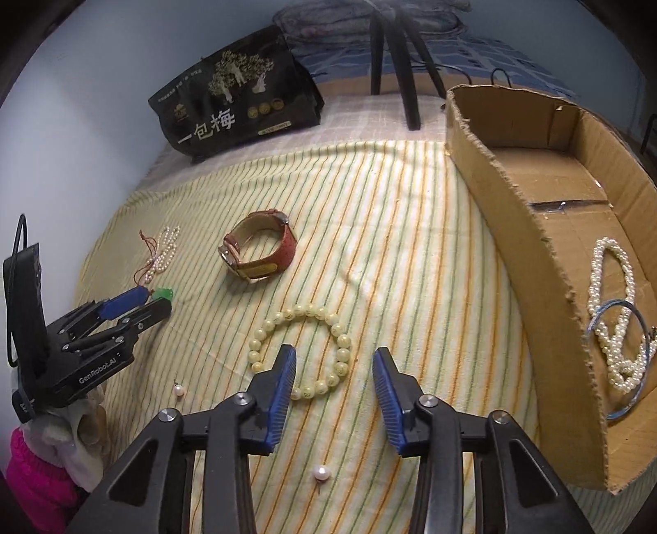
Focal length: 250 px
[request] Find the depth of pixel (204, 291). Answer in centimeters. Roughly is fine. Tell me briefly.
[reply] In this image, the depth of pixel (204, 291) is roughly 19 centimeters.
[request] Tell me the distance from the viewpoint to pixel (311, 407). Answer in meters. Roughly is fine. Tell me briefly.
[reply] Pixel (311, 407) is at a depth of 0.13 meters.
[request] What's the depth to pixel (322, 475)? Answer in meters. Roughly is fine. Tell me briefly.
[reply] Seen from the camera, pixel (322, 475) lies at a depth of 0.10 meters.
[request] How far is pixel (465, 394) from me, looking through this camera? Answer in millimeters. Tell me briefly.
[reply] Pixel (465, 394) lies at roughly 108 millimeters from the camera.
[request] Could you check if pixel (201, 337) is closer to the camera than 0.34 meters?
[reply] yes
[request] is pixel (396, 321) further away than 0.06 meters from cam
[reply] yes
